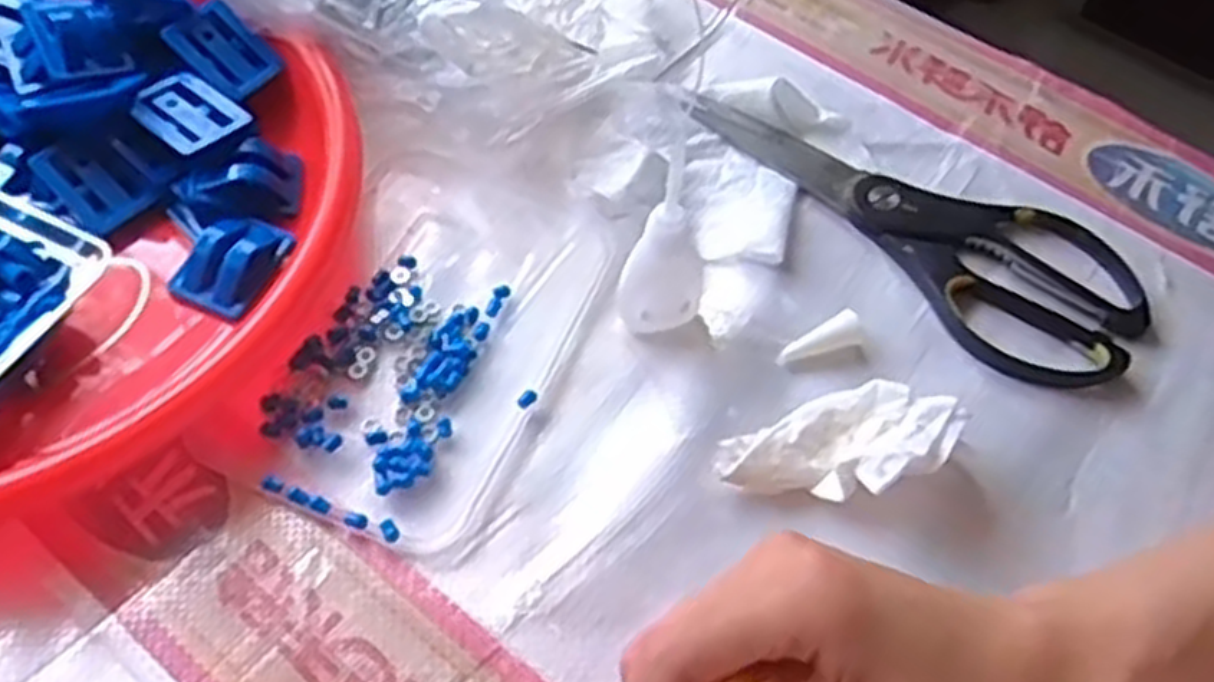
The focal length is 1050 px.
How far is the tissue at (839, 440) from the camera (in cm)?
38.4
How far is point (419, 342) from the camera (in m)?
0.417
